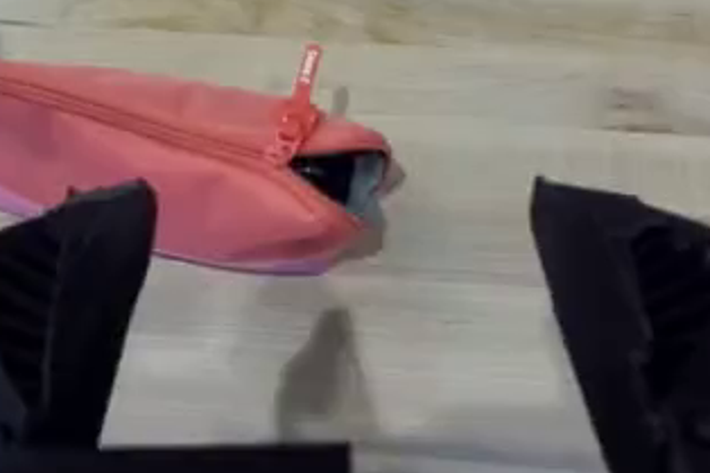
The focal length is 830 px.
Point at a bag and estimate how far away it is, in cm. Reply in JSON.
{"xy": [265, 170], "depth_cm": 37.4}
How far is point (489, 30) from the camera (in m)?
0.486
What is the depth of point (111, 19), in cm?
49.8
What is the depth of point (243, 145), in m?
0.381
